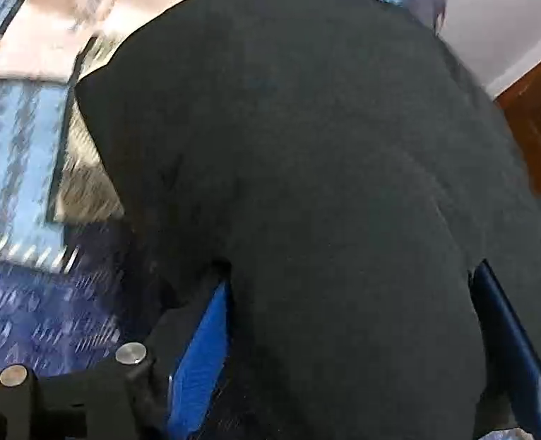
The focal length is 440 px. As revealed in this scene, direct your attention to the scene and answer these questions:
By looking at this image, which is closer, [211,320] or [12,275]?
[211,320]

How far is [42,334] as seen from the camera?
222mm

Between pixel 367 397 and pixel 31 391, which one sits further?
pixel 367 397

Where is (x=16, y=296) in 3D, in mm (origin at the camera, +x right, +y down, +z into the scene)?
(-154, 50, 225)

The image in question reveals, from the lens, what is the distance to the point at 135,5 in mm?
376

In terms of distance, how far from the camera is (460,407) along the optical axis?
0.10 meters

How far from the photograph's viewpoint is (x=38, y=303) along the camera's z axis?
9.09 inches

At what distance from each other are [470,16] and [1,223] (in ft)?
6.45

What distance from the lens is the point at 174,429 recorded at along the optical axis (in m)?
0.07

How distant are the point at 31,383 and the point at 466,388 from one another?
3.93 inches

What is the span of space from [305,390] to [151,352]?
38 millimetres

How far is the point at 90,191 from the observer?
283 millimetres

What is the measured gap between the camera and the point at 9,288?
22.6 cm

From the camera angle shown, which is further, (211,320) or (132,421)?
(211,320)

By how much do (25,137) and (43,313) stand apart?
125mm

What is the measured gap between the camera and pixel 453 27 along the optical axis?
168.9cm

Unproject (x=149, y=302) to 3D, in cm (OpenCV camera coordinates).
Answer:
(-7.6, 5.2, 25.9)

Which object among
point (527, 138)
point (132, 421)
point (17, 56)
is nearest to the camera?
point (132, 421)

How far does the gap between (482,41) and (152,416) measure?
218.4 centimetres

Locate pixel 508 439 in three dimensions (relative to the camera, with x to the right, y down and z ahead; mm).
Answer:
(177, 186, 278)

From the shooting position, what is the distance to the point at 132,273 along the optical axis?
265 mm

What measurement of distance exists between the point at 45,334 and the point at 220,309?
0.572 ft

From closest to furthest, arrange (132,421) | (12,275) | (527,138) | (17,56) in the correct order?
1. (132,421)
2. (12,275)
3. (17,56)
4. (527,138)
